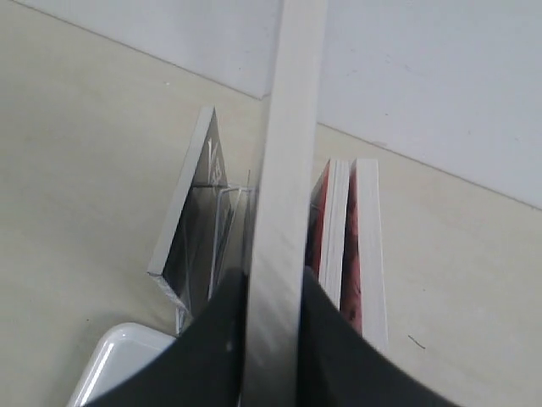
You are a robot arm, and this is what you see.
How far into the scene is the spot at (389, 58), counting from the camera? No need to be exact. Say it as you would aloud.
four hundred fifty-six millimetres

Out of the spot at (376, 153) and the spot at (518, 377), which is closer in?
the spot at (518, 377)

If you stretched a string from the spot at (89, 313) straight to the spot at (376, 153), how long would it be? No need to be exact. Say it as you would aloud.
four hundred sixteen millimetres

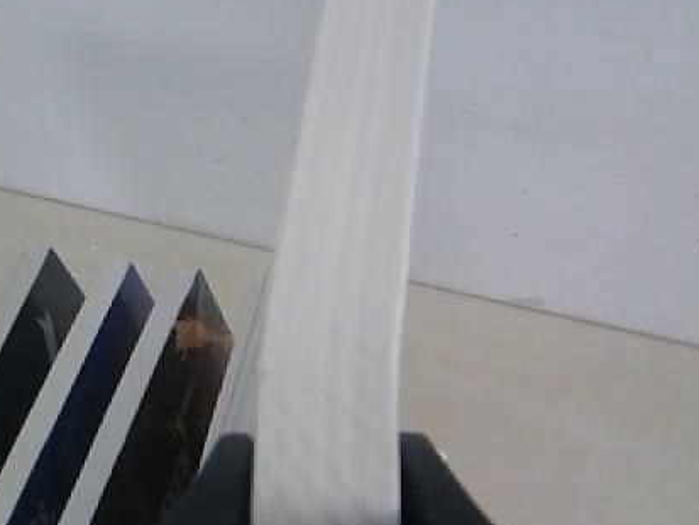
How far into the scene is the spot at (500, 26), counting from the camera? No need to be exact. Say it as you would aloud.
three hundred ninety millimetres

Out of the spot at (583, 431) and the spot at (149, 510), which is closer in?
the spot at (149, 510)

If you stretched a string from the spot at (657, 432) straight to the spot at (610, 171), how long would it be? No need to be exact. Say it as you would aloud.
one hundred fifty-six millimetres

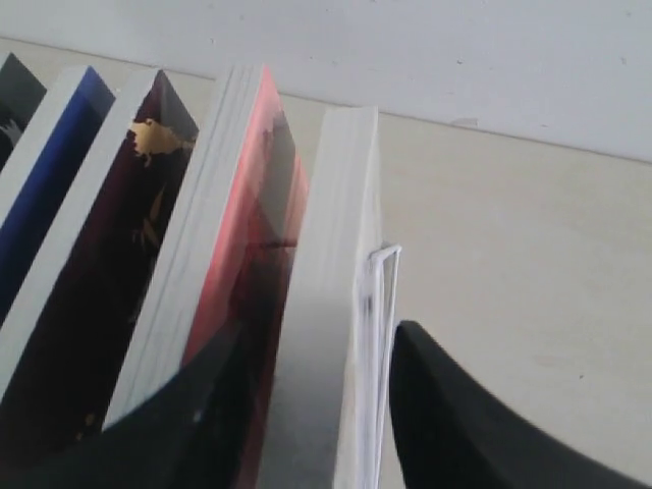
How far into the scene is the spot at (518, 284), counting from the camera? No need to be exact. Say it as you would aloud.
three hundred forty-four millimetres

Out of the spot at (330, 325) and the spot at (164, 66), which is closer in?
the spot at (330, 325)

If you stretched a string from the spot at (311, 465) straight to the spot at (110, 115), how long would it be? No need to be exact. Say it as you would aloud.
one hundred thirty-two millimetres

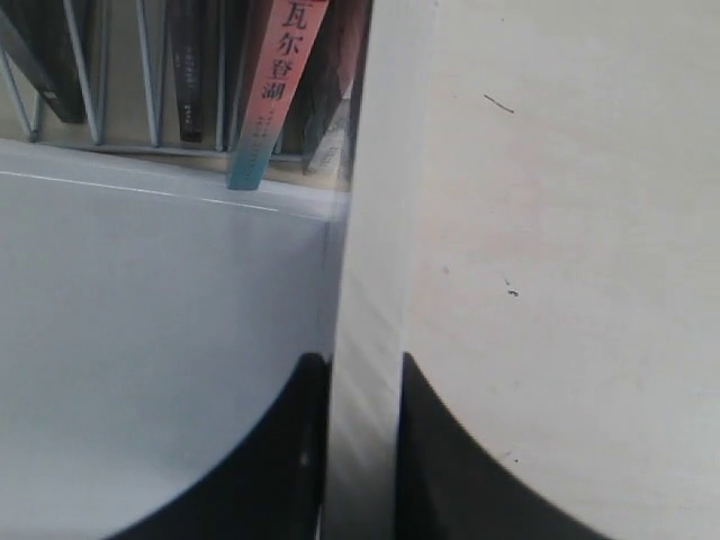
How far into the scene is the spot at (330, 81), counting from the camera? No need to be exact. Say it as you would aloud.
two hundred forty millimetres

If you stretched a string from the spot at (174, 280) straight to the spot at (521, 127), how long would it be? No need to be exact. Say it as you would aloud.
two hundred thirty-four millimetres

